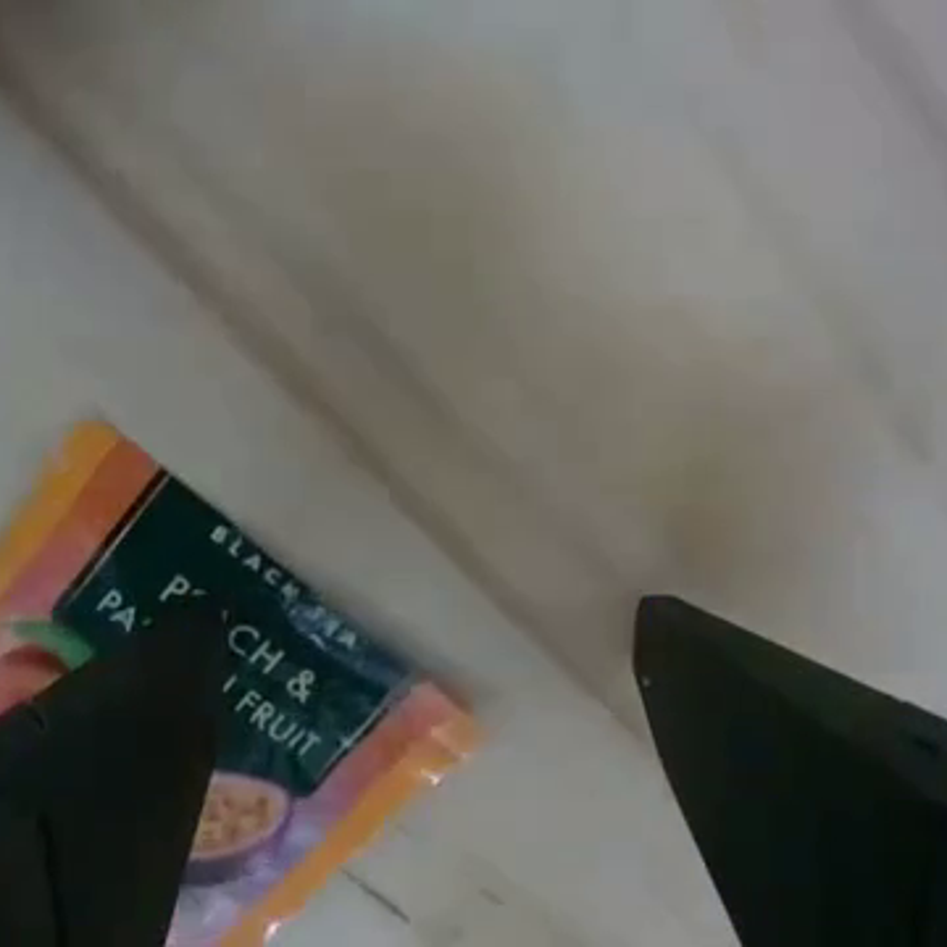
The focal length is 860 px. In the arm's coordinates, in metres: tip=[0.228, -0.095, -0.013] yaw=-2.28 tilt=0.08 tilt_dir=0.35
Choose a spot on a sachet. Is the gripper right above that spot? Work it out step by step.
Sachet: at (269, 677)
Going straight down, the gripper lands at: (431, 605)
Offset right in the picture ≈ -0.022 m
Offset up in the picture ≈ -0.010 m
Picture right, in the arm's axes = (cos(yaw), sin(yaw)) = (cos(-2.28), sin(-2.28)) = (-0.651, -0.759)
Picture up, in the arm's axes = (-sin(yaw), cos(yaw)) = (0.759, -0.651)
Move = offset right * picture right + offset up * picture up = -0.022 * (-0.651, -0.759) + (-0.010) * (0.759, -0.651) = (0.007, 0.023) m
Target = tip + move = (0.228, -0.095) + (0.007, 0.023) = (0.235, -0.072) m
Length of the move = sqrt(0.007^2 + 0.023^2) = 0.024 m
Lined up (within 0.02 m)? 0.024 >= 0.02, so no
